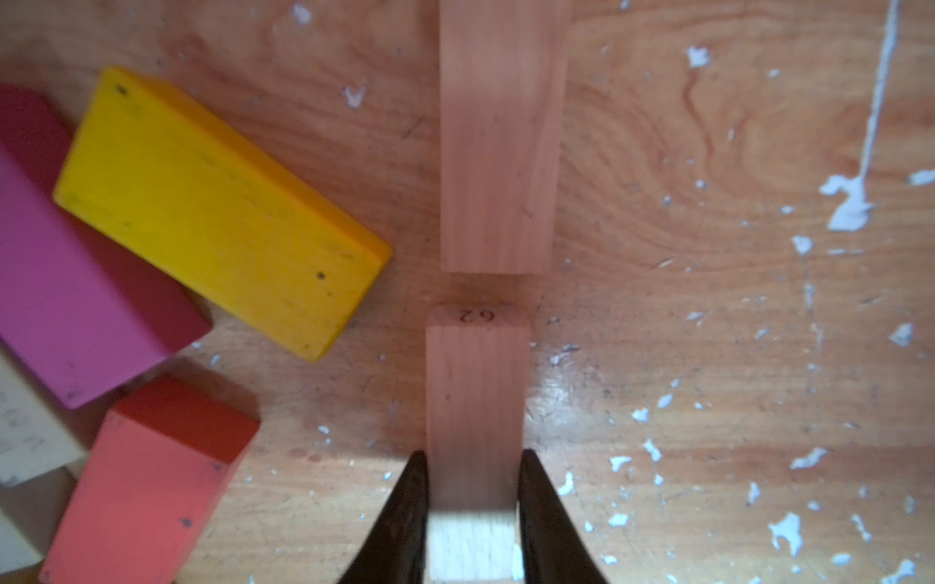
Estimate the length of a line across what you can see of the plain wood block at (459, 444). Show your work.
True size ≈ 2.4 cm
Opposite edges: (426, 444), (522, 444)
Size in the image = 522 - 426 = 96 px
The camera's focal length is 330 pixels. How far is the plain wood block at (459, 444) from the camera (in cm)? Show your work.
Depth = focal length · true size / size in the image = 330 · 2.4 / 96 = 8.2 cm
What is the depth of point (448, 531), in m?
0.09
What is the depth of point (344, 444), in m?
0.10
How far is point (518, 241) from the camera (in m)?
0.07
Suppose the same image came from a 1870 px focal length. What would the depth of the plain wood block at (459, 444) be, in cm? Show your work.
Depth = focal length · true size / size in the image = 1870 · 2.4 / 96 = 46.8 cm
